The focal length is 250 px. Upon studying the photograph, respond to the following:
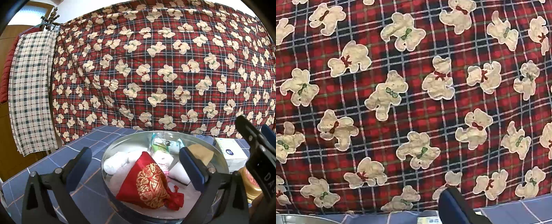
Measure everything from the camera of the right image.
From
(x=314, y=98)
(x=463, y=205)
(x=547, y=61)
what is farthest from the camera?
(x=547, y=61)

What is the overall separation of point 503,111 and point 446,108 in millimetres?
116

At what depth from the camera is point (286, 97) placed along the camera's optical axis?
395 mm

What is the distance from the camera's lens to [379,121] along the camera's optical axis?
41.7cm

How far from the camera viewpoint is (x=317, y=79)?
1.311 feet

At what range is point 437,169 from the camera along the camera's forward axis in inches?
17.22

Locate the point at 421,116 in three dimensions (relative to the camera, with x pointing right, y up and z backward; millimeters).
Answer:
(13, -8, -425)

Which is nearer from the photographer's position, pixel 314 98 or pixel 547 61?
pixel 314 98

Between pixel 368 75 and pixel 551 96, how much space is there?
14.84 inches

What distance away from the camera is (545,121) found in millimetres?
461

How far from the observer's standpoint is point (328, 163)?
0.412 meters

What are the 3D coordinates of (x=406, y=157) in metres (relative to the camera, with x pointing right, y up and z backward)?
(-0.013, -0.079, -0.427)

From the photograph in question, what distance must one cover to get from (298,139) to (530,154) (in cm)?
45.9

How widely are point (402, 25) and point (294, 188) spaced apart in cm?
36.6

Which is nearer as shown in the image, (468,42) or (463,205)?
(463,205)

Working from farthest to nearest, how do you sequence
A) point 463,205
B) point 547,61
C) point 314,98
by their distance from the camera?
1. point 547,61
2. point 314,98
3. point 463,205

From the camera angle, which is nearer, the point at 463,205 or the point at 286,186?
the point at 463,205

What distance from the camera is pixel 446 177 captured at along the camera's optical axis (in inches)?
17.42

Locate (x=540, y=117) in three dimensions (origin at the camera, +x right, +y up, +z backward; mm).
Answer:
(266, -8, -459)

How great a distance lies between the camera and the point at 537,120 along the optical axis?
45.9 cm

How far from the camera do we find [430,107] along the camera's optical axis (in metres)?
0.425

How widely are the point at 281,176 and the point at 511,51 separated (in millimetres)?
506

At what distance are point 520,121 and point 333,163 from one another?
1.200 feet
